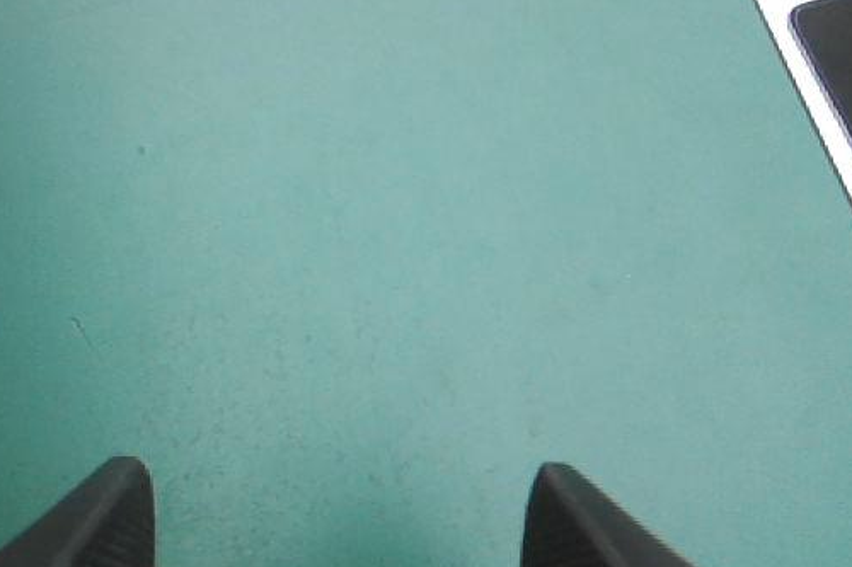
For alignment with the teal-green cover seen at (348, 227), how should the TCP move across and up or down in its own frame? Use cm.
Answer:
0.7 to the right; 3.4 down
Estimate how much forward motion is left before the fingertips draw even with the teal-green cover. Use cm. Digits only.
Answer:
27.6
